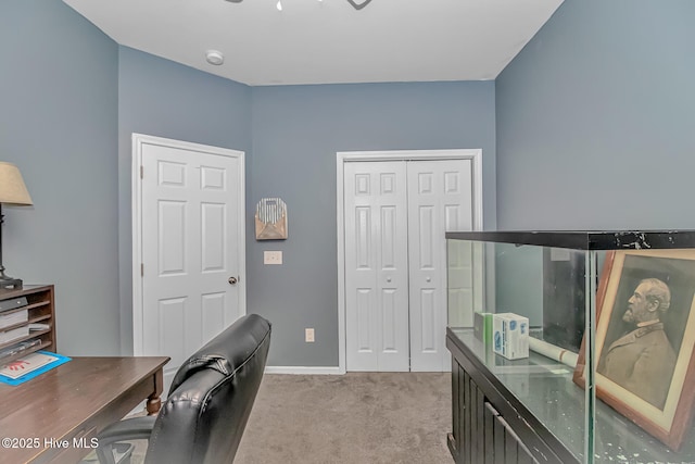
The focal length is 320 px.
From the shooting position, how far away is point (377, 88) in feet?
9.73

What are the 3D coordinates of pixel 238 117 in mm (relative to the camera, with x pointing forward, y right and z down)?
(2932, -1004, -1048)

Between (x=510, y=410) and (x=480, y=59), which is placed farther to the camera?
(x=480, y=59)

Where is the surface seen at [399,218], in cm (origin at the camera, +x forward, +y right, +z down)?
(300, 49, -12)

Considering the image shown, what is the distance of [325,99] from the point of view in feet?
9.82

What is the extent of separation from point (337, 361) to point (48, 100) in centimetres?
282

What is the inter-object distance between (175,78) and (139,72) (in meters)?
0.24

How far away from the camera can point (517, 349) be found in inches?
53.6

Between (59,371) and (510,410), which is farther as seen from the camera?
(59,371)

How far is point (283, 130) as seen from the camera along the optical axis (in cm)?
302

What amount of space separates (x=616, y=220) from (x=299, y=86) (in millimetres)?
2626

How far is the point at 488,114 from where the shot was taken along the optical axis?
2938 millimetres

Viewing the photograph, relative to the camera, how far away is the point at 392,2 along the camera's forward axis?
1.92 m

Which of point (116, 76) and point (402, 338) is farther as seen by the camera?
point (402, 338)

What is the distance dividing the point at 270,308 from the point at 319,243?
76cm

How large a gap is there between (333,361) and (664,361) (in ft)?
8.13

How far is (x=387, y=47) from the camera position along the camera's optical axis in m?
2.39

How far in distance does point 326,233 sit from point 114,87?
1.97m

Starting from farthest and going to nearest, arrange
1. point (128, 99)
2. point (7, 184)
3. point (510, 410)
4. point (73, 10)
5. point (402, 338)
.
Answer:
point (402, 338)
point (128, 99)
point (73, 10)
point (7, 184)
point (510, 410)

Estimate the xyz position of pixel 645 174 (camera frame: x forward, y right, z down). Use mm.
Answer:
(1382, 1292, -249)

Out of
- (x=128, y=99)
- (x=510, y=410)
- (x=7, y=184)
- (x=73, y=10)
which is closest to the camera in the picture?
(x=510, y=410)

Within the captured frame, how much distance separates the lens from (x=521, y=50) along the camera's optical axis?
2418 mm

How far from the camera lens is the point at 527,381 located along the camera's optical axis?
1209mm
